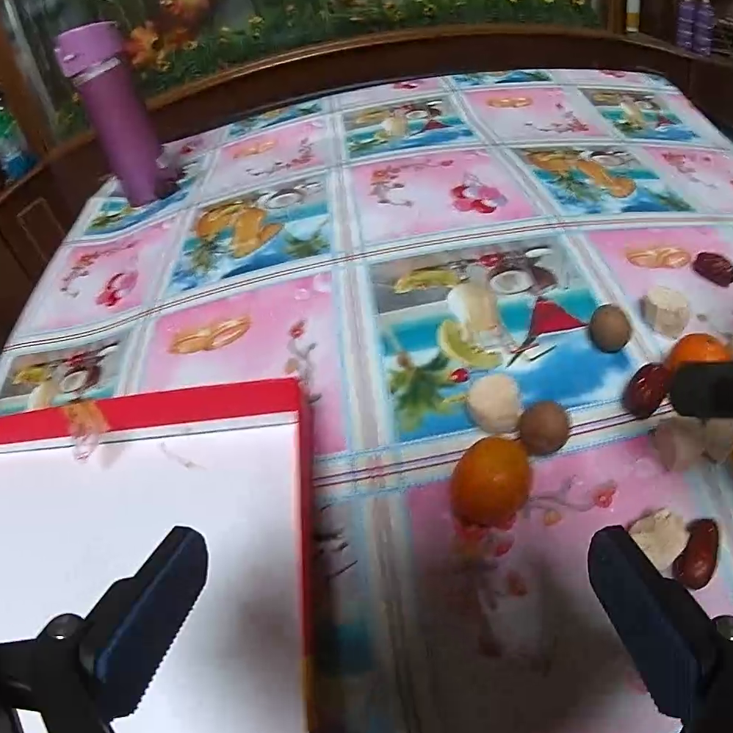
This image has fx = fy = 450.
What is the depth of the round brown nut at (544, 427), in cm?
17.5
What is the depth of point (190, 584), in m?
0.095
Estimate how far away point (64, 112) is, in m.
0.837
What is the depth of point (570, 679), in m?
0.127
